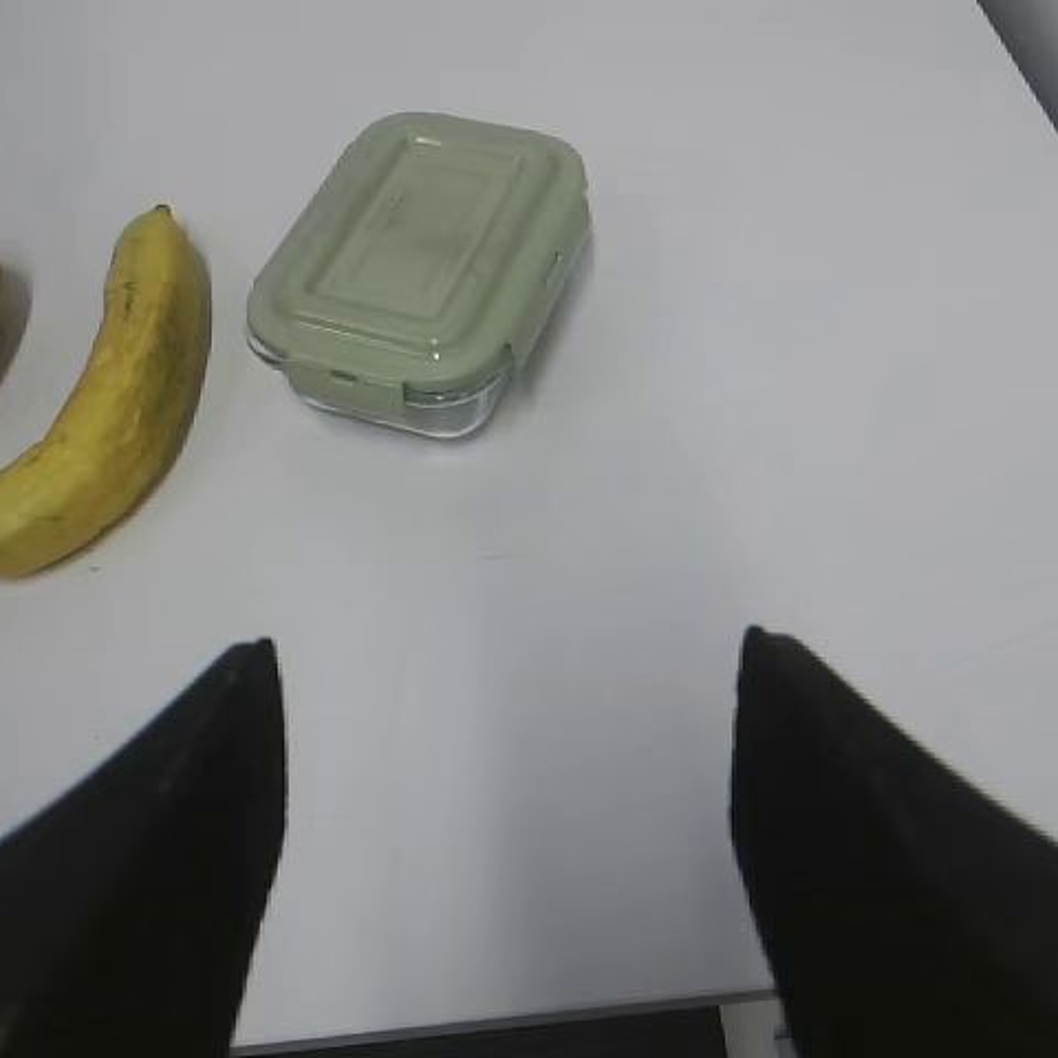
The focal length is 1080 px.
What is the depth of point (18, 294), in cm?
48.7
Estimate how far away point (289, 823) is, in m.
0.34
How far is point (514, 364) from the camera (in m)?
0.40
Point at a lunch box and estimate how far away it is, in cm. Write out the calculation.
Position in the image: (426, 265)
Endpoints: (318, 190), (539, 344)
Span in pixels = sqrt((539 - 318)^2 + (344 - 190)^2) = 269 px
Real span ≈ 10.9 cm
Depth = focal length * real span / span in pixels = 1080 * 10.9 / 269 = 43.8 cm
